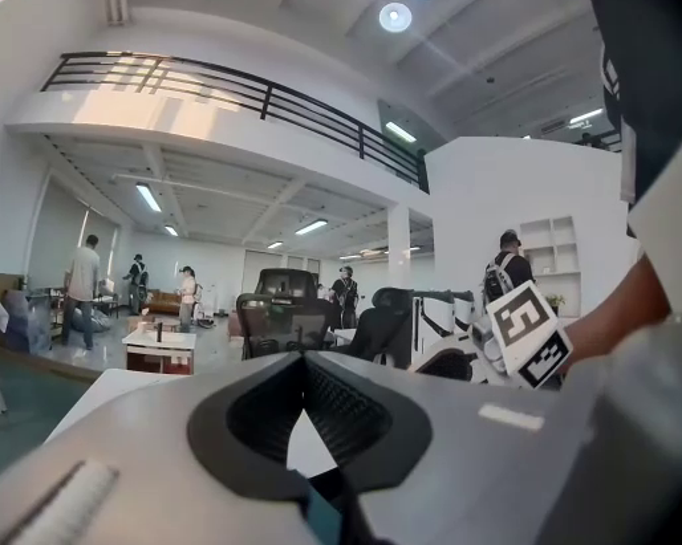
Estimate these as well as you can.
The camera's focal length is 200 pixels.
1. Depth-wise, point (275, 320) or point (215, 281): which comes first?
point (275, 320)
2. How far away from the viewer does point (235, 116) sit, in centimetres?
154 centimetres
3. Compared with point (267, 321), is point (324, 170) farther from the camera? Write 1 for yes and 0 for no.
1
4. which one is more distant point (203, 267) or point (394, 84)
point (203, 267)
